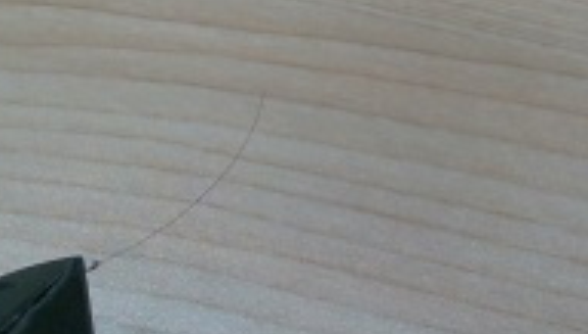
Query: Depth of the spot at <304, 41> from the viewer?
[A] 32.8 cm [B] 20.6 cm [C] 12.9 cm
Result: [C] 12.9 cm
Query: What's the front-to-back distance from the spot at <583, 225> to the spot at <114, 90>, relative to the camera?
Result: 2.4 cm
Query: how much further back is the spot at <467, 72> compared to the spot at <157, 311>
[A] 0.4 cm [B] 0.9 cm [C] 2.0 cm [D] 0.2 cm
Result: [C] 2.0 cm
